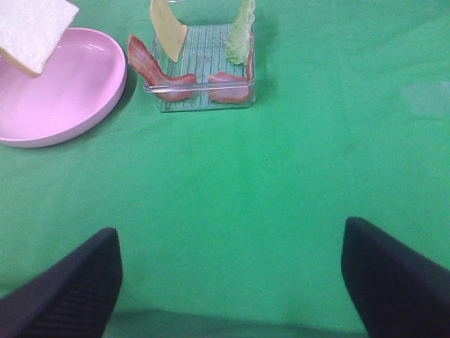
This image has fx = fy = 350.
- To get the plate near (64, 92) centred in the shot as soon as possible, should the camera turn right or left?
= left
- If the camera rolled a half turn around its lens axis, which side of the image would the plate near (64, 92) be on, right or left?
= right
